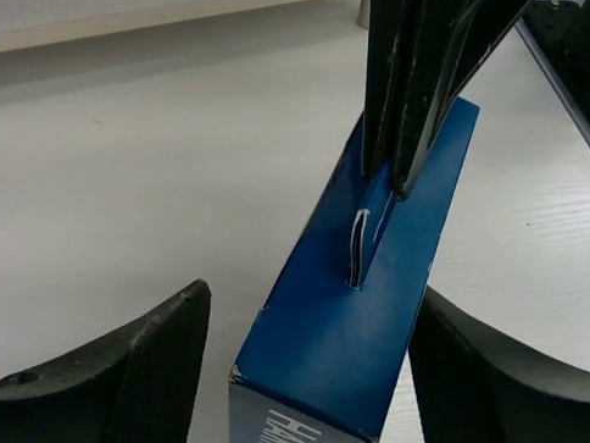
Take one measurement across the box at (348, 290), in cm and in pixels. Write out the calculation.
Real size ~ 3.2 cm
Edge pixels: (283, 270), (416, 311)
Size in pixels = sqrt((416 - 283)**2 + (311 - 270)**2) = 139 px
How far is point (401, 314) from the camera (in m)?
0.11
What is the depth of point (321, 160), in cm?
38.4
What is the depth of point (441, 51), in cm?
9.4
